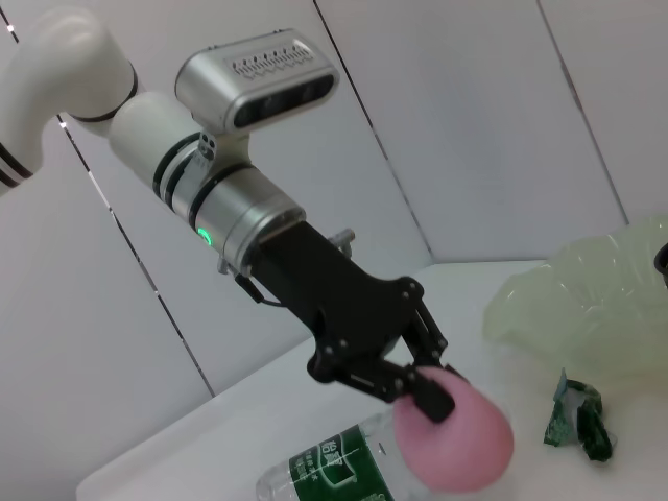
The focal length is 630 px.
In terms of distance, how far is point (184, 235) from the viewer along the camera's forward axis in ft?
2.896

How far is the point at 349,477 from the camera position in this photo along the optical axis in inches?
15.96

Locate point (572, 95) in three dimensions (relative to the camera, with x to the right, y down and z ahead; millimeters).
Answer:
(229, -155, 630)

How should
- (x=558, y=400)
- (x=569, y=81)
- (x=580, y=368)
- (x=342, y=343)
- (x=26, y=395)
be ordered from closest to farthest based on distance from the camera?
1. (x=342, y=343)
2. (x=558, y=400)
3. (x=580, y=368)
4. (x=569, y=81)
5. (x=26, y=395)

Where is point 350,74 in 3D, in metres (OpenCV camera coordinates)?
(0.014, -0.270, 0.963)

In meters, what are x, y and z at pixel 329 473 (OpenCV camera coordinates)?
(-0.008, 0.143, 0.410)

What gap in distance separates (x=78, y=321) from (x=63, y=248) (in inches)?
3.84

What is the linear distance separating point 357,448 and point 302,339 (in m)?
0.536

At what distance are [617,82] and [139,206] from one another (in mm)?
601

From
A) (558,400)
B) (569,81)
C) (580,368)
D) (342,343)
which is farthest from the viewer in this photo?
(569,81)

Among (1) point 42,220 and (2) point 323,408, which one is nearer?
(2) point 323,408

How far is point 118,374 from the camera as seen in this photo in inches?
33.62

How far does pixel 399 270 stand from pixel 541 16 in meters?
0.480

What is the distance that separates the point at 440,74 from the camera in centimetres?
78.5

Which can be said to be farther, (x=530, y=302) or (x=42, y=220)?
(x=42, y=220)

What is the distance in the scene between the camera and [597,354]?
504 mm

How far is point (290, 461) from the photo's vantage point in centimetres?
43.3

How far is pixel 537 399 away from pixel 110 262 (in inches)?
23.31

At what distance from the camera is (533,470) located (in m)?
0.405

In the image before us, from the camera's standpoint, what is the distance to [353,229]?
97.7 cm

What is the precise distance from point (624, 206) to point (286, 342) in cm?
50.9

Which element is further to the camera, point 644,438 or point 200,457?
point 200,457

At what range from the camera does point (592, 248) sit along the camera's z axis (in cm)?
58.3
